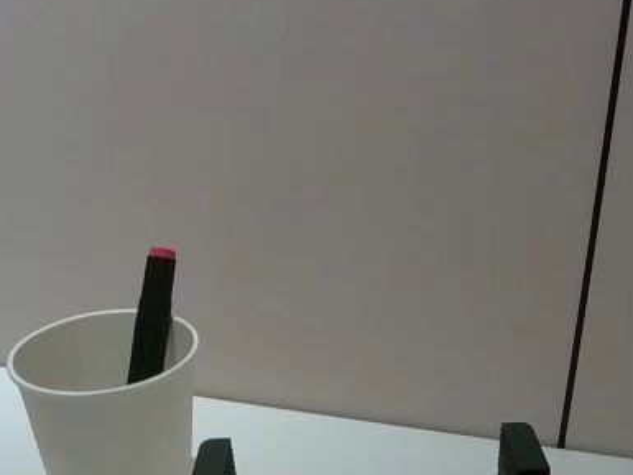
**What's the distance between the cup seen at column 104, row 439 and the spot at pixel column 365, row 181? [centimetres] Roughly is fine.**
Close to 21 centimetres.

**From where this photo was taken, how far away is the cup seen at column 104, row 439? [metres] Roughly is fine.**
Around 0.29 metres.

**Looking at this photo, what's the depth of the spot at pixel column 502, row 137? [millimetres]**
It's about 378 millimetres away.

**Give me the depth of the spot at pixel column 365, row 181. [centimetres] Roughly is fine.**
It's 41 centimetres away.

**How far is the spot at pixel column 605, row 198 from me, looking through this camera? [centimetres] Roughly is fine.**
Its depth is about 37 centimetres.

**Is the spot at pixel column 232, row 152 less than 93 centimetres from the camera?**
Yes.

